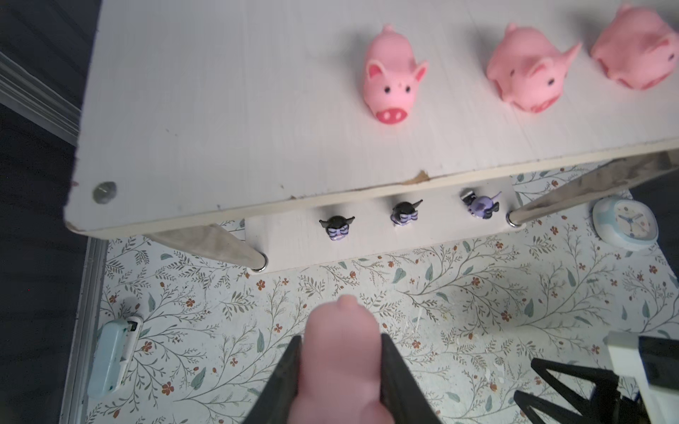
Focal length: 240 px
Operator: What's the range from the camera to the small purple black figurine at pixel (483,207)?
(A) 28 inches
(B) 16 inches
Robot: B
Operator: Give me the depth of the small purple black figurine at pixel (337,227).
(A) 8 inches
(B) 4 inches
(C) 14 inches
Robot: C
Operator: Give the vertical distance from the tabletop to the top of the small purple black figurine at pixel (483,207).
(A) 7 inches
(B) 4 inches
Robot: B
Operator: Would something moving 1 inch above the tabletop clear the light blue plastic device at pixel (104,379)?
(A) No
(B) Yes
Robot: A
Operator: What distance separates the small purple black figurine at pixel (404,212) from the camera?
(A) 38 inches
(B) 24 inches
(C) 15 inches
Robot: C
